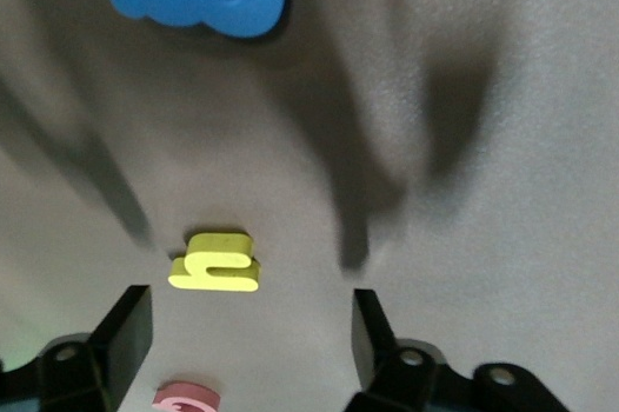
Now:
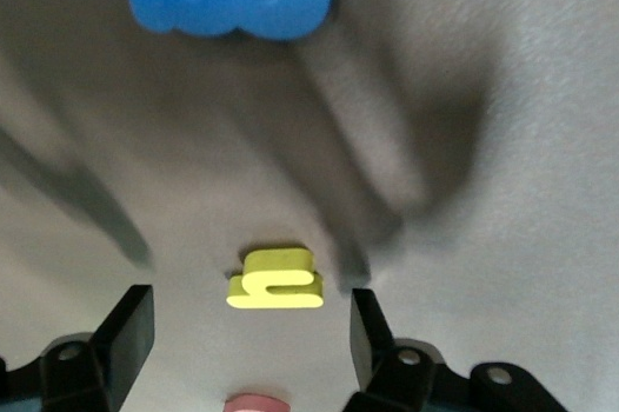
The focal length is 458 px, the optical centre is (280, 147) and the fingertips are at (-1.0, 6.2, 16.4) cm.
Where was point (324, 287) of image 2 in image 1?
[260, 273]
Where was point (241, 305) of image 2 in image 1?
[181, 285]
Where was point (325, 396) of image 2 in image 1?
[255, 385]
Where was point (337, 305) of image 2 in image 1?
[272, 291]
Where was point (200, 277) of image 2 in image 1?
[146, 256]
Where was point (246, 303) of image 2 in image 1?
[186, 283]
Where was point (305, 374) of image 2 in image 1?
[236, 361]
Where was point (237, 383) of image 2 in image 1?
[170, 369]
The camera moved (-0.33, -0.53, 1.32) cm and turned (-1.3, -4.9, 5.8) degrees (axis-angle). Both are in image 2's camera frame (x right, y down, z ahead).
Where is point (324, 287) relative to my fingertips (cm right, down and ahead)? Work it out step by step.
Match in image 1: (260, 273)
Lens distortion: small
Without the rotation = (260, 273) rotated by (1.3, 4.9, -5.8) degrees = (311, 261)
Shift in y = 261 - 287 = -26 px
Pixels from centre = 261 - 147 = 114 px
Depth = (focal length * move down - pixels from centre * move ahead) / shift = (458 * (-0.53) - 114 * 1.32) / (-26) = (-242.74 - 150.48) / (-26) = -393.22 / (-26) = 15.1 cm
Right of the camera = (x - centre x) * depth / focal length = (324 - 280) * 15.1 / 458 = 1.5 cm
Down from the camera = (y - centre y) * depth / focal length = (287 - 147) * 15.1 / 458 = 4.6 cm
From the fingertips = (right, down, depth) - fingertips = (1.5, 4.6, 15.1) - (-1.0, 6.2, 16.4) = (2.5, -1.6, -1.3) cm
Between the fingers? maybe
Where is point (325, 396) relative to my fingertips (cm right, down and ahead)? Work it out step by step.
Match in image 1: (255, 385)
Lens distortion: small
Without the rotation = (255, 385) rotated by (1.3, 4.9, -5.8) degrees = (318, 372)
Shift in y = 372 - 396 = -24 px
Pixels from centre = 372 - 147 = 225 px
Depth = (focal length * move down - pixels from centre * move ahead) / shift = (458 * (-0.53) - 225 * 1.32) / (-24) = (-242.74 - 297) / (-24) = -539.74 / (-24) = 22.5 cm
Right of the camera = (x - centre x) * depth / focal length = (325 - 280) * 22.5 / 458 = 2.2 cm
Down from the camera = (y - centre y) * depth / focal length = (396 - 147) * 22.5 / 458 = 12.2 cm
From the fingertips = (right, down, depth) - fingertips = (2.2, 12.2, 22.5) - (-1.0, 6.2, 16.4) = (3.2, 6.0, 6.1) cm
Between the fingers? no
